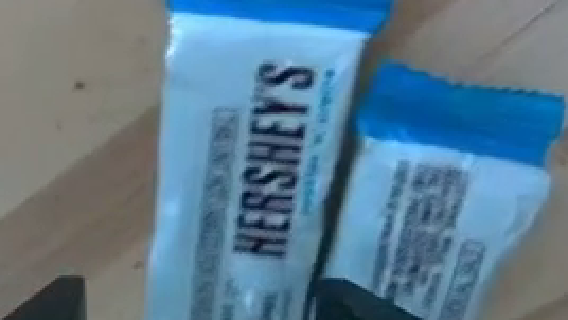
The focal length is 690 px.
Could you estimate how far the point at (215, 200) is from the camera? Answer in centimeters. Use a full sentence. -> The point at (215, 200) is at a depth of 10.9 cm.
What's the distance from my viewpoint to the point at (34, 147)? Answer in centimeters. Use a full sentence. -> Along the camera's viewing axis, the point at (34, 147) is 11.6 cm out.
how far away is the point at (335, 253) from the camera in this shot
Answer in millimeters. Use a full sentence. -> The range from the camera to the point at (335, 253) is 113 mm.
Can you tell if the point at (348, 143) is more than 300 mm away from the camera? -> no
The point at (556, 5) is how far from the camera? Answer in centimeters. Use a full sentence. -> Looking through the camera, the point at (556, 5) is about 11.6 cm away.
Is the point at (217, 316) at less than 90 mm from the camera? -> no
